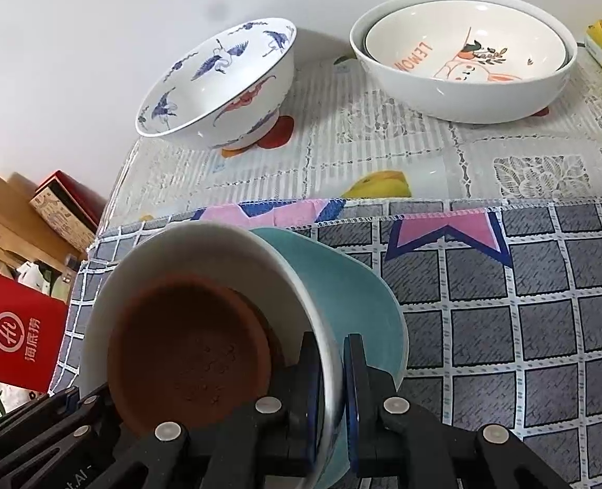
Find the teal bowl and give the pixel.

<357, 302>

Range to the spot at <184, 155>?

356 mm

